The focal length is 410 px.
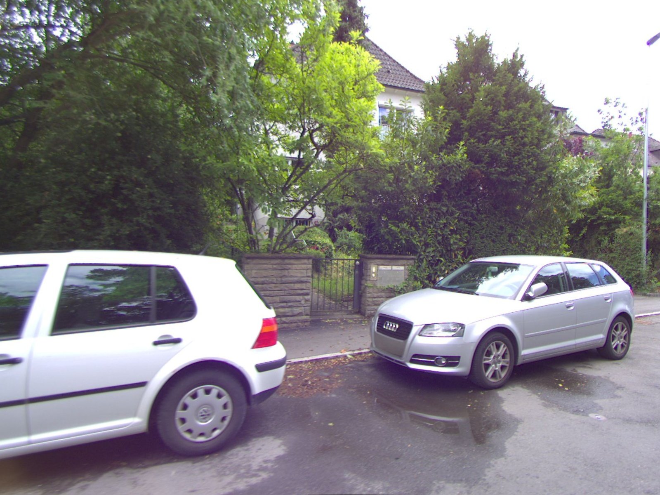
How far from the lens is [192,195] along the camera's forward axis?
7.24m

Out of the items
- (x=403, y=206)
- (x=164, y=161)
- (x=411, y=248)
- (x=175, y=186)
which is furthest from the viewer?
(x=411, y=248)

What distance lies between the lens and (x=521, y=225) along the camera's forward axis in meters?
9.58

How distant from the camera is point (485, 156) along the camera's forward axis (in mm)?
8235

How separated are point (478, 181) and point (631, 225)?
742 cm

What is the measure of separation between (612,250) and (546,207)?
5924 millimetres

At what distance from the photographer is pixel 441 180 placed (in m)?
8.21

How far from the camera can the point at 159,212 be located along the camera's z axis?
659cm

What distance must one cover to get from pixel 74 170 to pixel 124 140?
0.82 metres

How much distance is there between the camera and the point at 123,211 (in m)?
6.53

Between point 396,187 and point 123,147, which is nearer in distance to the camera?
point 123,147

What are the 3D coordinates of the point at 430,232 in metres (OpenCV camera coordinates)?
(2.08, -0.29, 8.30)

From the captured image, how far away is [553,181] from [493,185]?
1.40m

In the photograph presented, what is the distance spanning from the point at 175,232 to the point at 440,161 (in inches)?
210

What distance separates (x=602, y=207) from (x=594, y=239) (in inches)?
60.2

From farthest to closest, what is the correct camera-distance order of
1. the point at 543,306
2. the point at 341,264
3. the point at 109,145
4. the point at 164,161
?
1. the point at 341,264
2. the point at 164,161
3. the point at 109,145
4. the point at 543,306

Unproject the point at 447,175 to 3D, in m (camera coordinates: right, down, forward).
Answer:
(2.50, -1.47, 8.47)

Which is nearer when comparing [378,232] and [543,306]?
[543,306]

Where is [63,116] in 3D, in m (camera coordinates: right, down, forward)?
(-3.48, -1.66, 5.55)

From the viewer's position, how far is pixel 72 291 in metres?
3.47

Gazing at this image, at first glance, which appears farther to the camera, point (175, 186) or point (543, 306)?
point (175, 186)

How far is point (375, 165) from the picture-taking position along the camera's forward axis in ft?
25.1

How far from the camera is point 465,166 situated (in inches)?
328
